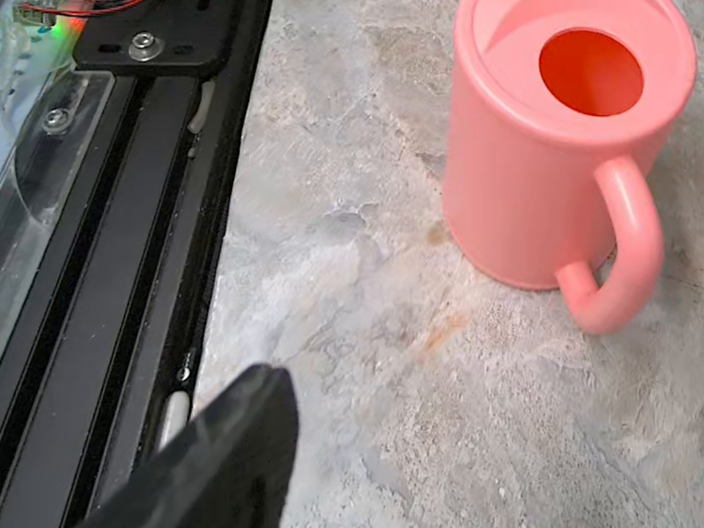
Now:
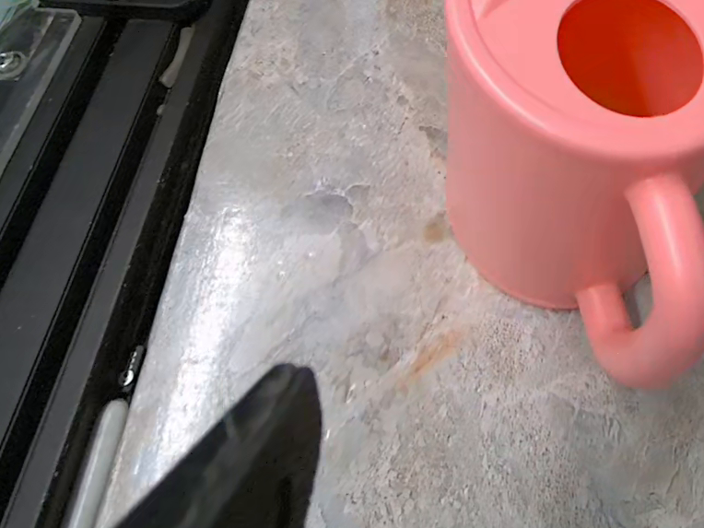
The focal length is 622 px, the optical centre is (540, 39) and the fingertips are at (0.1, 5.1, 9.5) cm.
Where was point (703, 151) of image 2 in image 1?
[647, 138]
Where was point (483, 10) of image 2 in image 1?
[485, 46]
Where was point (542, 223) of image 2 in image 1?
[531, 207]
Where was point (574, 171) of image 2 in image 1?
[556, 160]
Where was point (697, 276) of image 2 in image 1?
[648, 232]
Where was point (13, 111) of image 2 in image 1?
[64, 159]
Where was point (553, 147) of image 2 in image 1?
[540, 141]
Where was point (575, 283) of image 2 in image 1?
[554, 263]
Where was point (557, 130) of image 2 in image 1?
[543, 127]
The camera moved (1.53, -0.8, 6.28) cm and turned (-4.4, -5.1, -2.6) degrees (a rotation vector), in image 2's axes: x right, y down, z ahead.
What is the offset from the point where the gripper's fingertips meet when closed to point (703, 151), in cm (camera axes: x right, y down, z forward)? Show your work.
Same point in image 1: (647, 138)
Lens distortion: small
Corrected for the turn = (647, 138) rotated by (4.4, 5.1, 2.6) degrees = (700, 97)
Shift in y = 97 - 151 = -54 px
Pixels from centre = 97 - 39 = 58 px
Depth = (focal length × move down - pixels from centre × move ahead) / shift = (622 × (-0.8) - 58 × 6.28) / (-54) = (-497.6 - 364.24) / (-54) = -861.84 / (-54) = 16.0 cm
Right of the camera ≈ 4.2 cm
Down from the camera ≈ 2.7 cm
From the fingertips = (right, down, depth) - fingertips = (4.2, 2.7, 16.0) - (0.1, 5.1, 9.5) = (4.1, -2.4, 6.5) cm
Would the fingertips close on that exact spot? no
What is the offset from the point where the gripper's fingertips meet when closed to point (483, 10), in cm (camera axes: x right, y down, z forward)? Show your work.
Same point in image 1: (485, 46)
Lens distortion: small
Corrected for the turn = (485, 46) rotated by (4.4, 5.1, 2.6) degrees = (541, -3)
Shift in x = 541 - 483 = 58 px
Pixels from centre = 541 - 540 = 1 px
Depth = (focal length × move right - pixels from centre × move ahead) / shift = (622 × 1.53 - 1 × 6.28) / 58 = (951.66 - 6.28) / 58 = 945.38 / 58 = 16.3 cm
Right of the camera = (x - centre x) × depth / focal length = (483 - 540) × 16.3 / 622 = -1.5 cm
Down from the camera = (y - centre y) × depth / focal length = (10 - 39) × 16.3 / 622 = -0.8 cm
From the fingertips = (right, down, depth) - fingertips = (-1.5, -0.8, 16.3) - (0.1, 5.1, 9.5) = (-1.6, -5.9, 6.8) cm
Would the fingertips close on that exact spot? no
